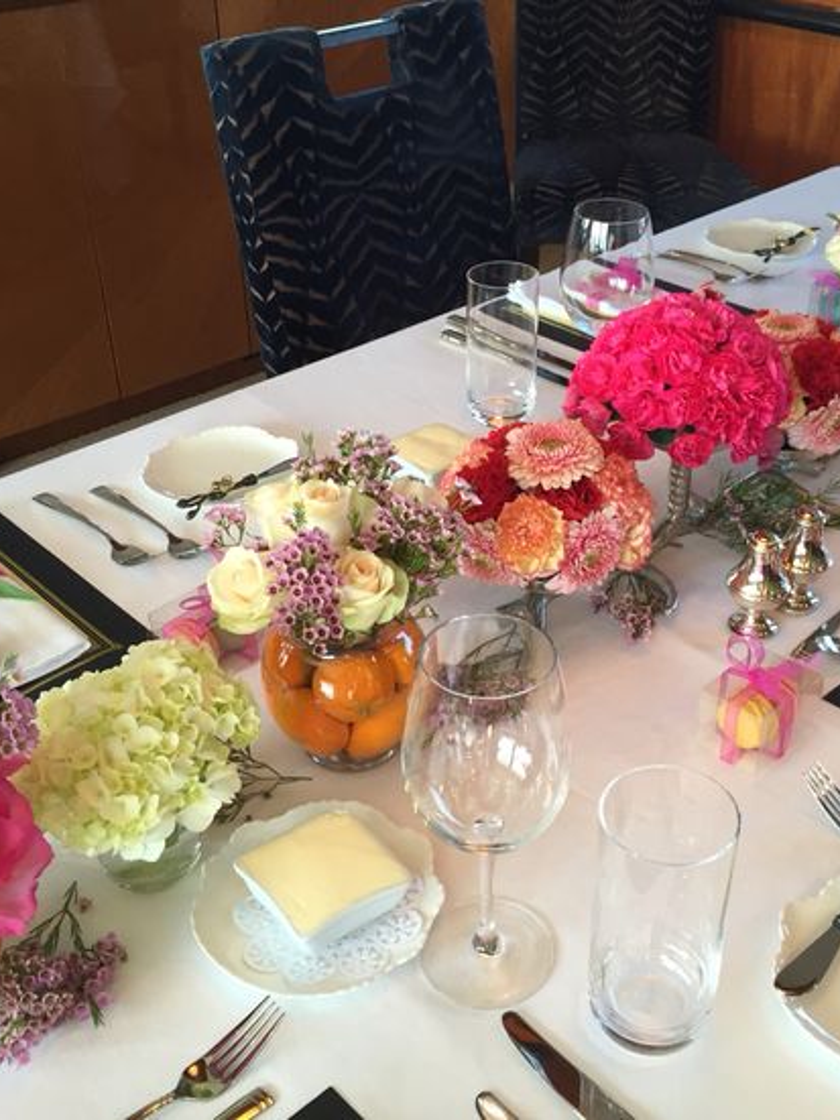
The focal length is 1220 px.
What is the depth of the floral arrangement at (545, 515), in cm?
100.0
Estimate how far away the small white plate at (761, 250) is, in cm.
184.7
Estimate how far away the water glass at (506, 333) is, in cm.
139.5
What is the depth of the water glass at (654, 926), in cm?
75.7
